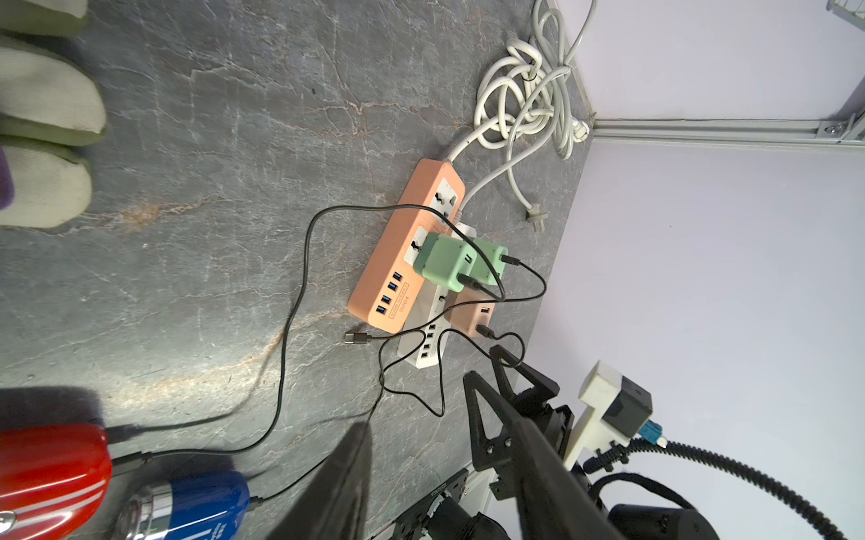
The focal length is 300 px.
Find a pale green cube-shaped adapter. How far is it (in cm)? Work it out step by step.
Location: (446, 259)
Endpoints: (421, 248), (470, 272)
Span in the image = sqrt((470 - 421)**2 + (272 - 248)**2) = 55 px
Physical span ~ 5.0 cm
Distance = focal length * physical span / span in the image = 300 * 5.0 / 55 = 27.3 cm
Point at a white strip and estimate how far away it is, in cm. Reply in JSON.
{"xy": [76, 493], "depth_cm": 14.6}
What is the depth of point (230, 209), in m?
0.192
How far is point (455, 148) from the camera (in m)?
0.333
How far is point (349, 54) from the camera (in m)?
0.224
